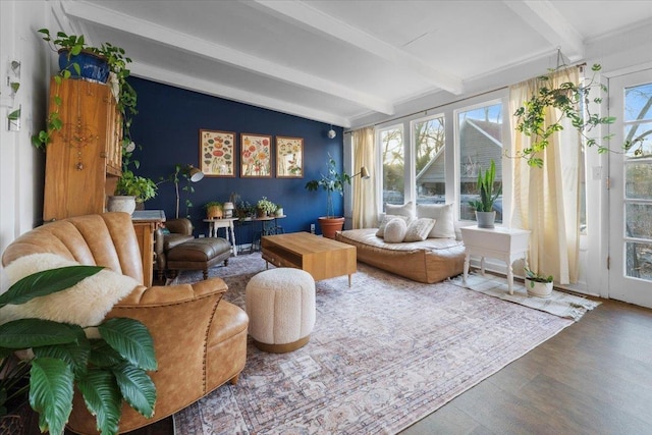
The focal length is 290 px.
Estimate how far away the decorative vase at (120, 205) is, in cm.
236.7
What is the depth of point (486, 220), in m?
3.18
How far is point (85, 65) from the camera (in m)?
2.02
